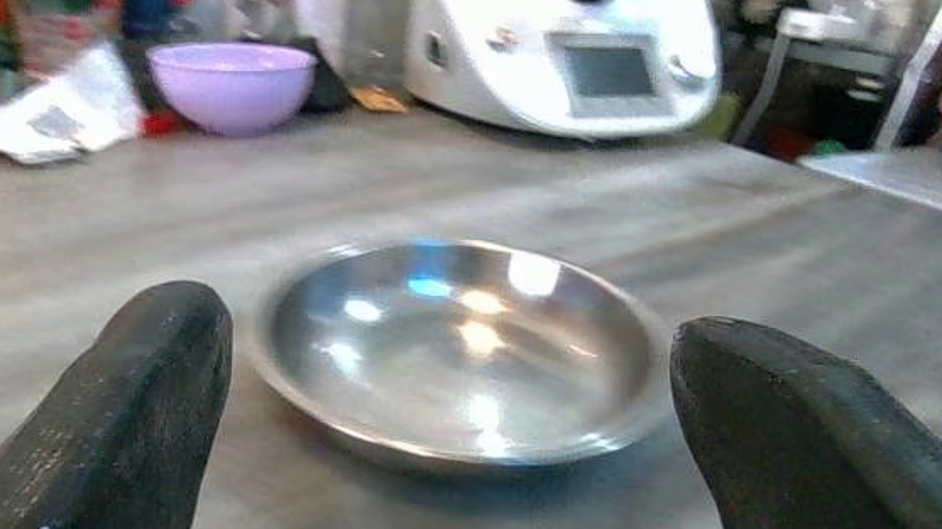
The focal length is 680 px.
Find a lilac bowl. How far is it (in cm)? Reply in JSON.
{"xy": [227, 83], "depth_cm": 56.1}
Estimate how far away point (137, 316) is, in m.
0.08
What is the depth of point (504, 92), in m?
0.60
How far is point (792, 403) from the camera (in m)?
0.07
